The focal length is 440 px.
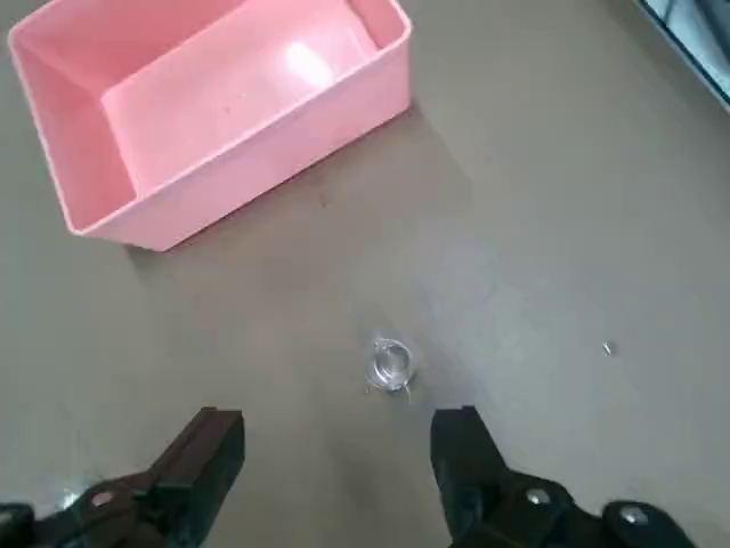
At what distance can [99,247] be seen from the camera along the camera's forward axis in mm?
475

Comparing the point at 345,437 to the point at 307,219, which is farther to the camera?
the point at 307,219

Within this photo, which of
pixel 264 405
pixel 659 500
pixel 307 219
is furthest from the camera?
pixel 307 219

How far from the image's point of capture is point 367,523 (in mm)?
368

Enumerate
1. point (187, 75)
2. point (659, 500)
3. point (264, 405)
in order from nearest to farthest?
1. point (659, 500)
2. point (264, 405)
3. point (187, 75)

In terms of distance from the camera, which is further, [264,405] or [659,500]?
[264,405]

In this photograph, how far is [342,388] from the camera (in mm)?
394

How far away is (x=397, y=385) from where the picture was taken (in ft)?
1.262

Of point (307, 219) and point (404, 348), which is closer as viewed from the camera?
point (404, 348)

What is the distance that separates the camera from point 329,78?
1.489ft

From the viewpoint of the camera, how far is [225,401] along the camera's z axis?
0.413 metres

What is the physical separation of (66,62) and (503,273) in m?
0.495

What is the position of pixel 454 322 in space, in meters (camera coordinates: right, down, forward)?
(0.075, 0.038, 0.385)

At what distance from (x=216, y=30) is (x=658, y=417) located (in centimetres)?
57.8

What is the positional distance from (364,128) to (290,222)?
0.115 metres

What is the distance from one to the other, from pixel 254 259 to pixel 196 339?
9.7 centimetres

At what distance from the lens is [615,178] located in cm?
38.1

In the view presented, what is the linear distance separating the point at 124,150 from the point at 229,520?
40.2cm

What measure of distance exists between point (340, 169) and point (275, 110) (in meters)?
0.101

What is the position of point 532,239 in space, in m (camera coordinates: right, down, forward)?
(0.143, -0.034, 0.385)

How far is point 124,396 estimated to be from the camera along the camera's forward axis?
17.14 inches

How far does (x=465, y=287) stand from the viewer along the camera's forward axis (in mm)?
389

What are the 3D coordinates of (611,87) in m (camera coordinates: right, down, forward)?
(0.221, -0.173, 0.396)
